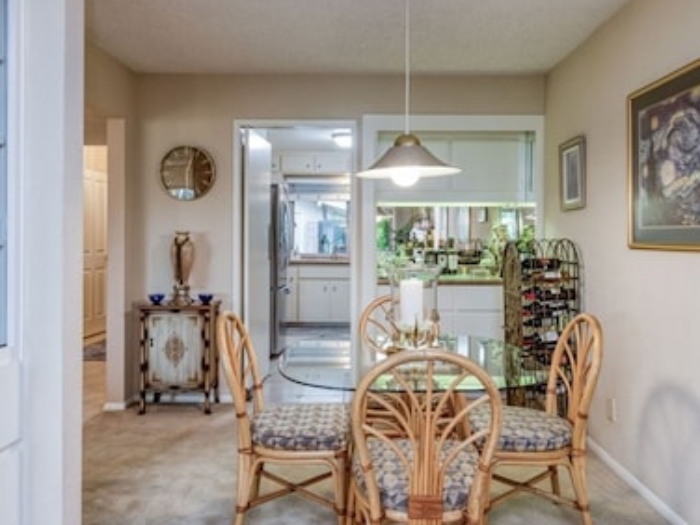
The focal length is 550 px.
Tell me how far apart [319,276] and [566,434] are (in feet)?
18.0

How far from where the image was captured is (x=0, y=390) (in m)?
1.63

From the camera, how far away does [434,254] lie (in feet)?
17.7

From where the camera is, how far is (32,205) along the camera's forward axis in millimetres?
1722

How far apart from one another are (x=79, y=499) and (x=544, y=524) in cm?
190

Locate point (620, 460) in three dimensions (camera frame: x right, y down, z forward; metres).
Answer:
(1.47, 1.06, 3.01)

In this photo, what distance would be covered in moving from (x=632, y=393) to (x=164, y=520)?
93.2 inches

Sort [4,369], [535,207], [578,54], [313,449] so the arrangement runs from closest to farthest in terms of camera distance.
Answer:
[4,369], [313,449], [578,54], [535,207]

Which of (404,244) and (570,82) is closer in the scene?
(570,82)

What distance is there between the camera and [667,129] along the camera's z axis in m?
2.44

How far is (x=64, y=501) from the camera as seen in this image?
1.80 meters

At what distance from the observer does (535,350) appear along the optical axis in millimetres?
3721

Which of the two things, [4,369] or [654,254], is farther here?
[654,254]

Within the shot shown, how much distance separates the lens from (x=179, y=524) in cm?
249

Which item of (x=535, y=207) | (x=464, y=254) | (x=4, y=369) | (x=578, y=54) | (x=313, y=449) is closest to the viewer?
(x=4, y=369)

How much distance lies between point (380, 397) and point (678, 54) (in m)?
1.98

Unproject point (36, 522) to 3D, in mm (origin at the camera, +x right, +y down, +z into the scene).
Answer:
(-989, 814, 1788)

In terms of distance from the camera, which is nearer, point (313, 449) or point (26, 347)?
point (26, 347)

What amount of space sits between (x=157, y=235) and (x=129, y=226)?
0.77ft

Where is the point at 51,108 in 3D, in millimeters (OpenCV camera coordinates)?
(-944, -490, 1707)

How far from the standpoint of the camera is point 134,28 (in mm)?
3238

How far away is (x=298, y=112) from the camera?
4221 millimetres

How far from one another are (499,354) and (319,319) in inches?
192
